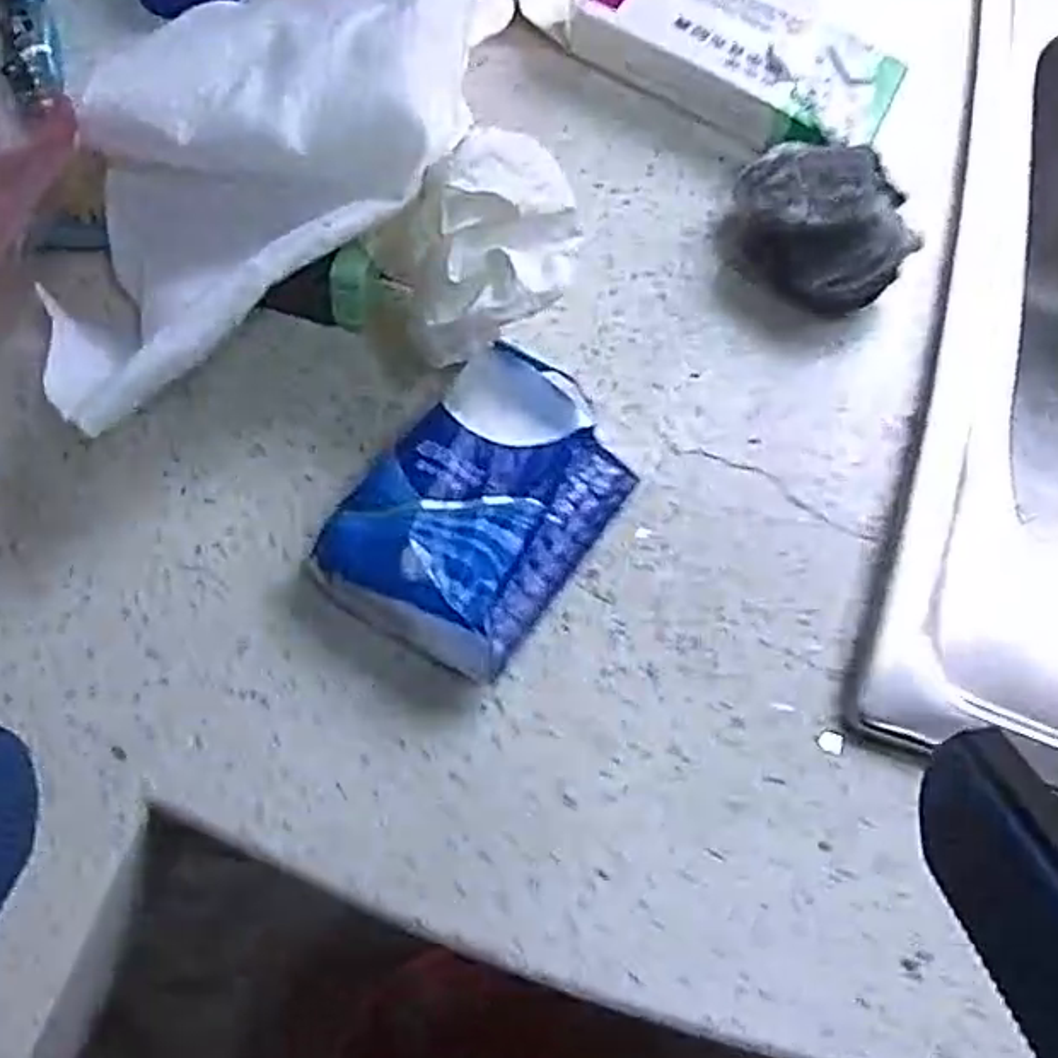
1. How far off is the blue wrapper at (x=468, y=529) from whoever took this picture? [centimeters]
24 centimeters.
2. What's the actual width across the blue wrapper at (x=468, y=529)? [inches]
2 inches.
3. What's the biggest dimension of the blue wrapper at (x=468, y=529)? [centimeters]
8 centimeters.
